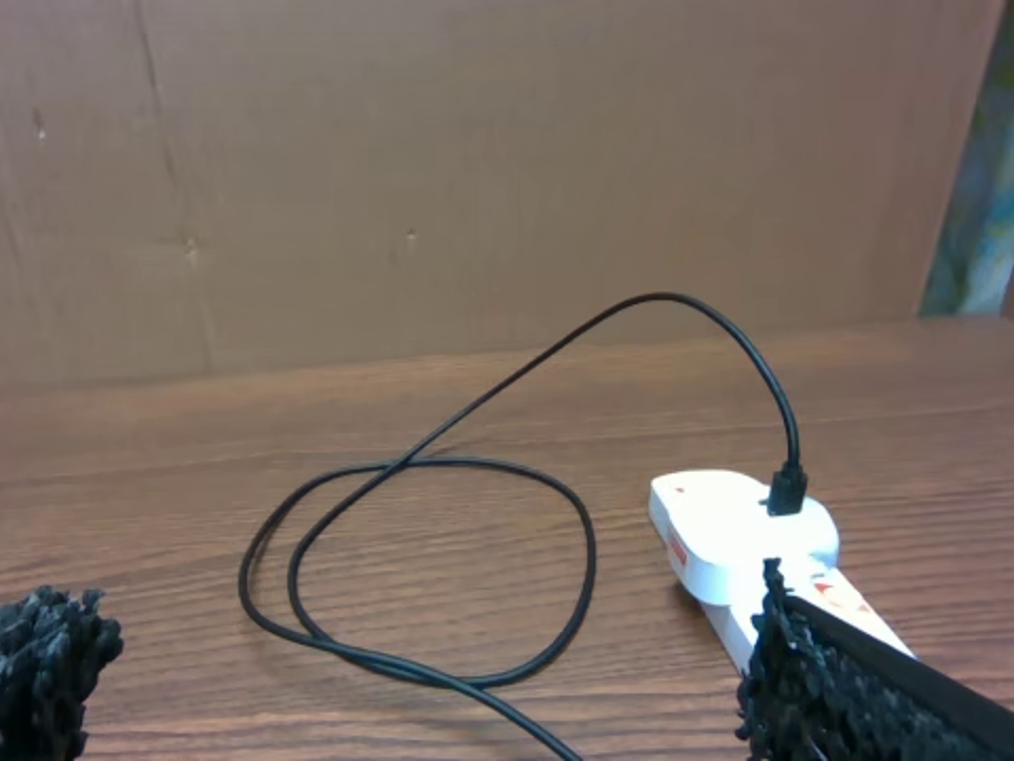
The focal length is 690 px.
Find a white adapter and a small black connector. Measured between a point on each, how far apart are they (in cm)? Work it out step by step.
White adapter: at (719, 529), depth ≈ 30.9 cm
Small black connector: at (789, 478), depth ≈ 29.9 cm
Offset in the image plane ≈ 3.6 cm
Depth offset = 30.9 - 29.9 = 1.0 cm
Distance = √(offset in the image plane² + depth offset²) = √(3.6² + 1.0²) = 3.7 cm
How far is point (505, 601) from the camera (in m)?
0.351
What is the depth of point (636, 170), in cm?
58.1
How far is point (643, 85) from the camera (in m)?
0.554
